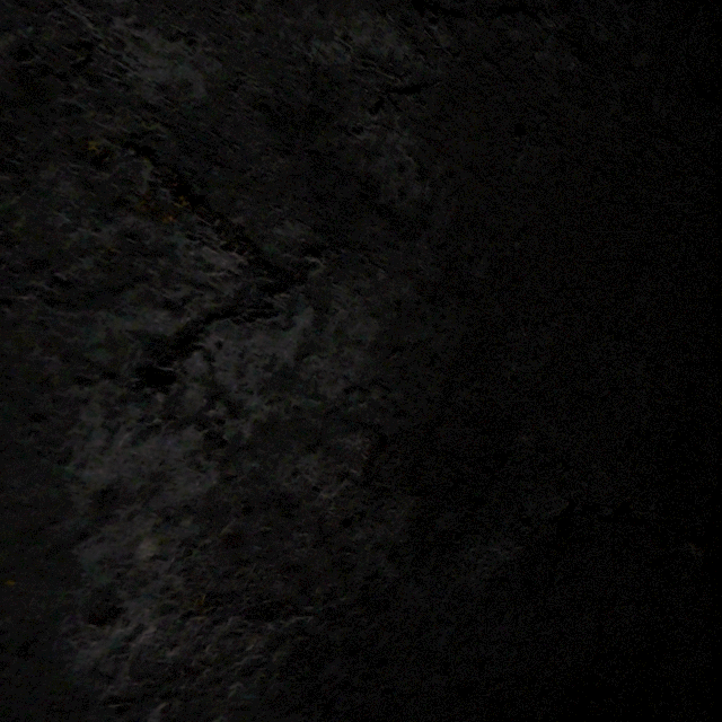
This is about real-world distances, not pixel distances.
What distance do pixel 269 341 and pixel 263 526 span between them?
19.7 inches

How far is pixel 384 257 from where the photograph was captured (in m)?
1.14

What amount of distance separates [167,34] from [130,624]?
1.48 m

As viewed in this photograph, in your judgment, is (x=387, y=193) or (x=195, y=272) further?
(x=387, y=193)

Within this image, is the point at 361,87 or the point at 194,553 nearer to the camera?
the point at 194,553

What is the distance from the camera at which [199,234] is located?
0.95m

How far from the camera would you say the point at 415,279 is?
1183mm

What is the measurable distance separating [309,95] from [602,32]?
1482 mm

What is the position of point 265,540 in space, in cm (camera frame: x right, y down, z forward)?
(-26, 48, 97)

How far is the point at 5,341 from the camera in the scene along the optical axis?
79 cm

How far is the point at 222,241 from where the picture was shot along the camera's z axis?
0.97m

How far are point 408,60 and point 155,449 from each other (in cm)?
143

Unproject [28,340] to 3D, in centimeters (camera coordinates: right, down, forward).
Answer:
(-74, -5, 81)

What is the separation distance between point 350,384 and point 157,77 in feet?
3.12

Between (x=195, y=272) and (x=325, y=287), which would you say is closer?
(x=195, y=272)

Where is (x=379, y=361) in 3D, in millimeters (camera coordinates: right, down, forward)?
(58, 2, 1121)

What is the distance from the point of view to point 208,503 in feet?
3.04

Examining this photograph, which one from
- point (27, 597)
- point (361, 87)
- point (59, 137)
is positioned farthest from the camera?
point (361, 87)

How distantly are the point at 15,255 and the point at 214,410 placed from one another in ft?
1.81

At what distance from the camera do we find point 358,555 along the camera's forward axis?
1066mm

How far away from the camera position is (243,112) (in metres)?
1.00

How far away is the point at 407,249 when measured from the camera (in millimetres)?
1177

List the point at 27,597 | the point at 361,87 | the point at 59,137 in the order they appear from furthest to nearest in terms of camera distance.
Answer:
the point at 361,87
the point at 59,137
the point at 27,597
